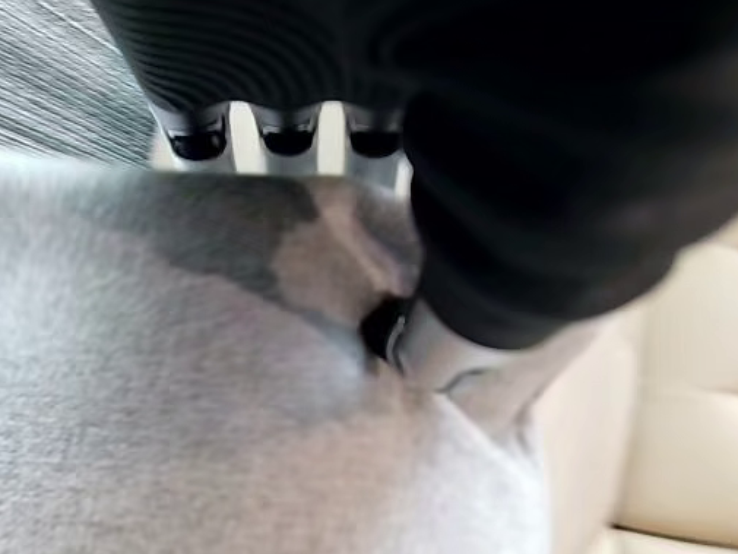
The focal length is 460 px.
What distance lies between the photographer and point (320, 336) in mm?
113

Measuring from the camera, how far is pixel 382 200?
0.123 metres

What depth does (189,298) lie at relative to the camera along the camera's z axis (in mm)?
107

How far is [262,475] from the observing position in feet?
0.322

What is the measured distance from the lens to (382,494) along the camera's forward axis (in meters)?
0.107

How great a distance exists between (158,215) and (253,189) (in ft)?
0.080

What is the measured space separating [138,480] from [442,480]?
0.071 metres

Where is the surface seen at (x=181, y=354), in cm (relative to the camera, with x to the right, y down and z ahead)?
(-4.2, 1.8, 10.2)

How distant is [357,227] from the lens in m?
0.122

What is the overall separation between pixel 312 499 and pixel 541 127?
3.49 inches

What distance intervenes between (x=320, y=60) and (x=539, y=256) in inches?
1.88

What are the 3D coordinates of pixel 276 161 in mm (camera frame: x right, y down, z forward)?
(-26, -33, 134)

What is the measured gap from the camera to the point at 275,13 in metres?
0.065

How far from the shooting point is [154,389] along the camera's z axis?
9.7 centimetres

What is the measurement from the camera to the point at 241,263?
114mm

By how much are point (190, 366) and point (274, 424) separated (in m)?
0.023

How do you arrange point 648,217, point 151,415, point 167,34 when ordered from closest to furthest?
point 648,217 < point 167,34 < point 151,415

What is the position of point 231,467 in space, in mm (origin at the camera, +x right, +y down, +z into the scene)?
(-30, 42, 97)

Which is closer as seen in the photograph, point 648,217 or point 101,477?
point 648,217

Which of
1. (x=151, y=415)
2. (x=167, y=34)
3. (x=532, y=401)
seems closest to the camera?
(x=167, y=34)

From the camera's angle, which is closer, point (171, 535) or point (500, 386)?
point (171, 535)

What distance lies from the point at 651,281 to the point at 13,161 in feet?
0.431

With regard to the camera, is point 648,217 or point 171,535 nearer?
point 648,217
